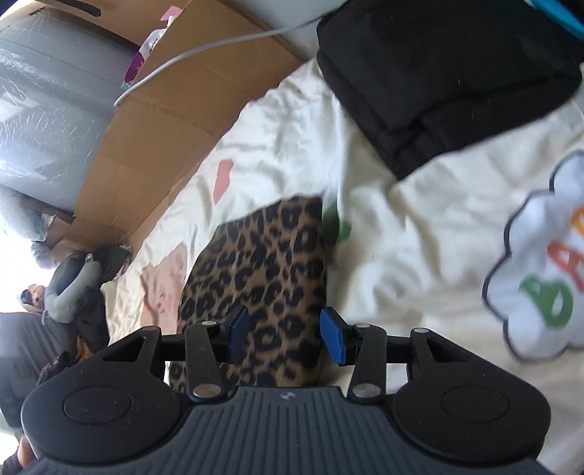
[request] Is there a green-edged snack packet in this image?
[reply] No
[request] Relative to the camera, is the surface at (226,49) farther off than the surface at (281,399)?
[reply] Yes
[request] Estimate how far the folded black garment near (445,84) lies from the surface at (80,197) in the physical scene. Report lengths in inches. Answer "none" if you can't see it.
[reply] 33.3
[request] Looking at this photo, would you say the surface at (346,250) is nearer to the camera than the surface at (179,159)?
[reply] Yes
